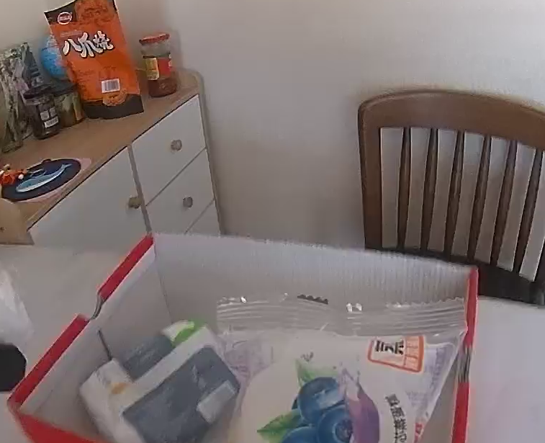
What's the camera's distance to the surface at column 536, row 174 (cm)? Close to 97.0 cm.
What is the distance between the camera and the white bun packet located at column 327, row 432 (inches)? Roughly 5.0 in from the viewpoint.
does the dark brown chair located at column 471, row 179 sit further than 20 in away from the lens yes
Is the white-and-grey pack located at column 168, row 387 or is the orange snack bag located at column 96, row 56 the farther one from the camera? Looks like the orange snack bag.
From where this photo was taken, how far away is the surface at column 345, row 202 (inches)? Looks like 49.0 in.
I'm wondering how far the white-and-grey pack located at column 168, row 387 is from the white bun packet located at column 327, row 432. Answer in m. roughly 0.294 m
